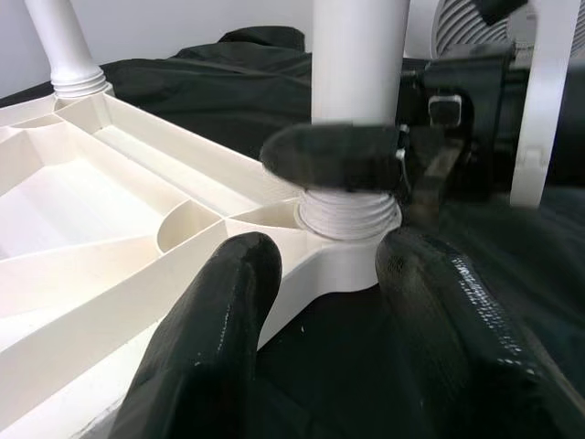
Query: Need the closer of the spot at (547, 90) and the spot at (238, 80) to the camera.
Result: spot at (547, 90)
